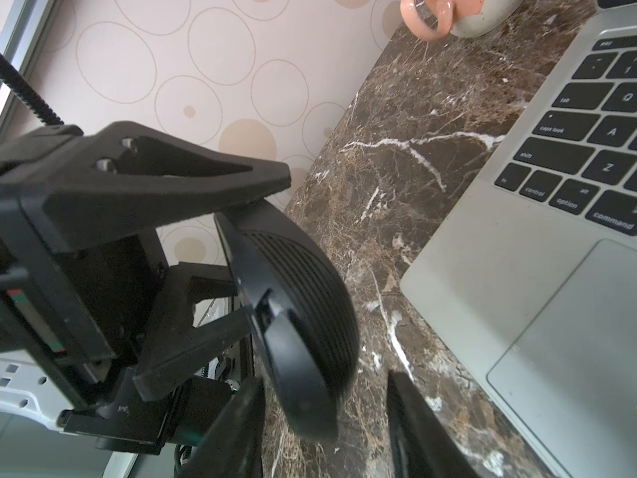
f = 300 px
<question>From where the camera stands, is the pink mug near (x=452, y=0) or the black wireless mouse near (x=298, y=324) closer? Answer in a sentence.</question>
<answer>The black wireless mouse is closer to the camera.</answer>
<question>Planning a pinch grasp: is the black wireless mouse near (x=298, y=324) narrower than the 0.5 inches finger gap? (Y/N)</question>
<answer>N</answer>
